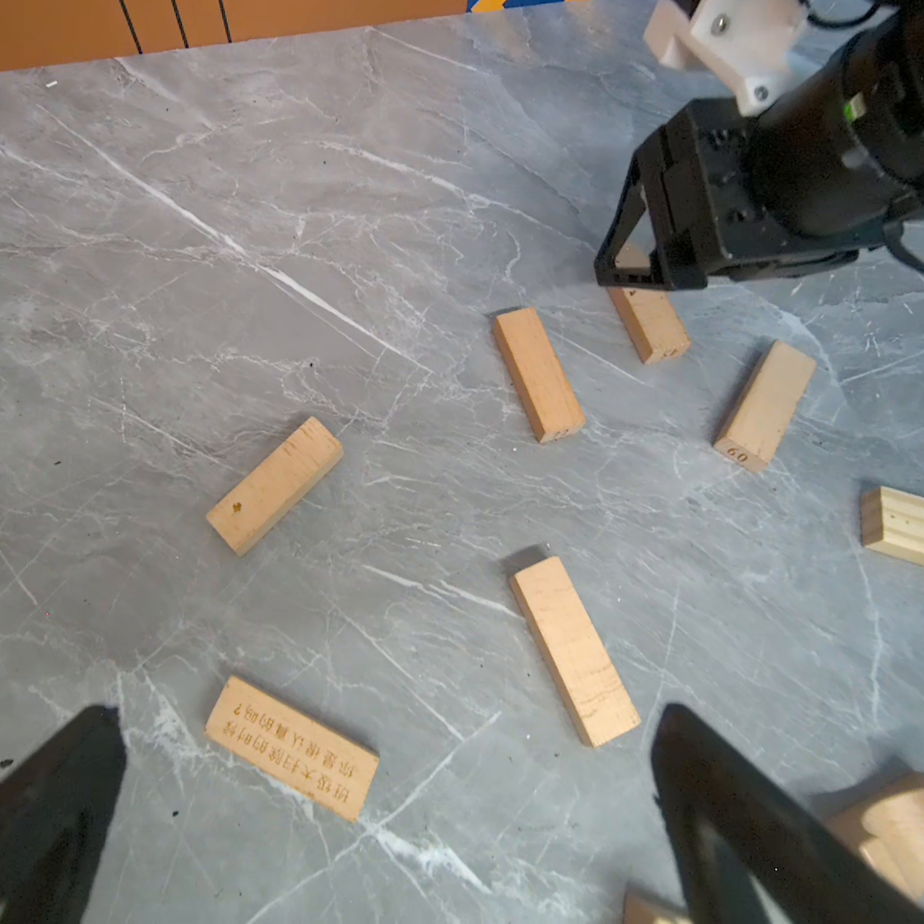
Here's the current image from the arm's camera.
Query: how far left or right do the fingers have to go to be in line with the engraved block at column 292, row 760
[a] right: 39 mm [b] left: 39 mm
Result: b
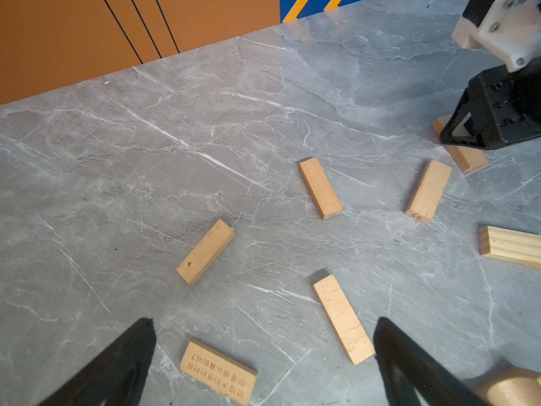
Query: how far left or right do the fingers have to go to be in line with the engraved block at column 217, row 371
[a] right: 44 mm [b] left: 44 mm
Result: b
